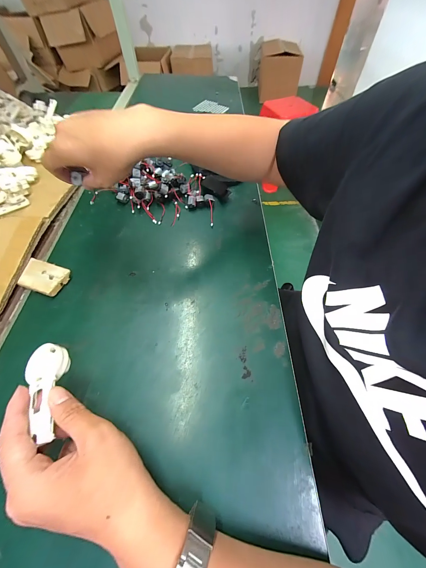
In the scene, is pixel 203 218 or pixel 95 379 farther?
pixel 203 218

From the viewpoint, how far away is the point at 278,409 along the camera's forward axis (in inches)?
11.30

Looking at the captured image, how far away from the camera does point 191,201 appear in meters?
0.47

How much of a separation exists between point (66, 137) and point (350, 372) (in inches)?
16.04

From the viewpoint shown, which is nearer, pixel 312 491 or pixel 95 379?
pixel 312 491

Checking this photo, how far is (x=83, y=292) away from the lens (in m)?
0.37

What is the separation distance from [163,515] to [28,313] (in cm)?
32.1

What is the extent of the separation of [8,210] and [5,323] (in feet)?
0.72

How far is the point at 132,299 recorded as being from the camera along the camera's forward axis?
0.37 metres

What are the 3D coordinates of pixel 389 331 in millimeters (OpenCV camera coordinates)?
(136, 36, 169)

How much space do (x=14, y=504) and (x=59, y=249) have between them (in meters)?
0.36

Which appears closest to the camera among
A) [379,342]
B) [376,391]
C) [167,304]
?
[379,342]

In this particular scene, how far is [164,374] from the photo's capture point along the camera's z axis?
0.31m

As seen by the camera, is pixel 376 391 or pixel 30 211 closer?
pixel 376 391

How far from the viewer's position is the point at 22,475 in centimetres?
17.8

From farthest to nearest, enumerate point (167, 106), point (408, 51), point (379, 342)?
point (408, 51) → point (167, 106) → point (379, 342)

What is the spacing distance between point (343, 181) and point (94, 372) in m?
0.37

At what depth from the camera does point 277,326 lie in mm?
343

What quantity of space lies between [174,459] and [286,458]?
12.6 cm

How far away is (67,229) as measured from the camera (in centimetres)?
45.1

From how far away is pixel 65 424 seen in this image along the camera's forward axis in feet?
0.69

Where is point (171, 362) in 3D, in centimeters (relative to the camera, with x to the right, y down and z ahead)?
(-5.5, 10.6, 31.6)

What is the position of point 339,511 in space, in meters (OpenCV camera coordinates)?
(0.206, 0.367, 0.370)
